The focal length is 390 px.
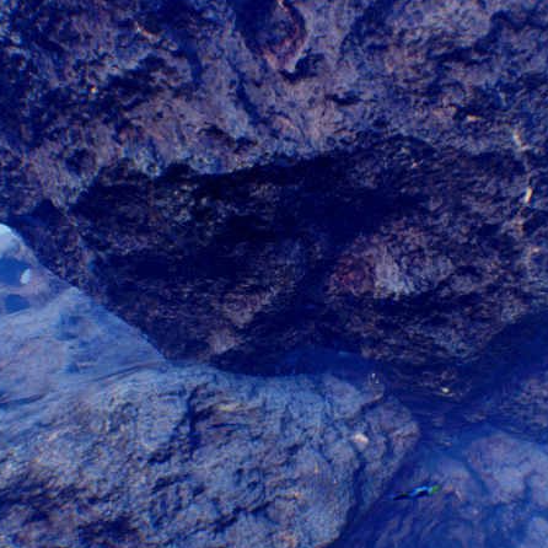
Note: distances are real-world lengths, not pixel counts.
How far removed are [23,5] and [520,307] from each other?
5.14m

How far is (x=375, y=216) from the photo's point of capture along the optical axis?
4.07 meters

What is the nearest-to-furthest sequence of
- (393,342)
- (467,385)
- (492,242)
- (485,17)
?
(485,17) → (492,242) → (393,342) → (467,385)

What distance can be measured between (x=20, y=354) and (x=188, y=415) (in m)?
2.93

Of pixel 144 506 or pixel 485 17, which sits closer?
pixel 485 17

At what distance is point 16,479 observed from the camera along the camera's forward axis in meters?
4.21

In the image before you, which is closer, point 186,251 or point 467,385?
point 186,251

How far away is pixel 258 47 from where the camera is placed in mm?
3667

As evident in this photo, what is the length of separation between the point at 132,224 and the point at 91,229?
37 centimetres

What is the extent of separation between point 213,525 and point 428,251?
3.59m

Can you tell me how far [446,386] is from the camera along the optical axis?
461 centimetres

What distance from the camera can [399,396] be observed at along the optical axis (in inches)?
209

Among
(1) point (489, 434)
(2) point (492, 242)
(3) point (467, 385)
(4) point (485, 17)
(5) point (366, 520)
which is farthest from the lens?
(1) point (489, 434)

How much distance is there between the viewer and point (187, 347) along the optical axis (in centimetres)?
488

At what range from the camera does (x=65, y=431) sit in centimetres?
432

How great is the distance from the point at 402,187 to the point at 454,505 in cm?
538

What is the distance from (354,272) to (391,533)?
13.6ft

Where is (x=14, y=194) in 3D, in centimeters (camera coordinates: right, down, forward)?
(-247, -75, 392)

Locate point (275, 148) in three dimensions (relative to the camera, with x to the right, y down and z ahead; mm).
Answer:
(24, -1090, 3457)

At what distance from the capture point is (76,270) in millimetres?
4541

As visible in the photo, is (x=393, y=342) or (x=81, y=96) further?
(x=393, y=342)

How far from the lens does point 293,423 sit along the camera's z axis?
4.80 meters

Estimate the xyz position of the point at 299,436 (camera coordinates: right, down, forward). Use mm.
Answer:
(316, 1998, 4745)
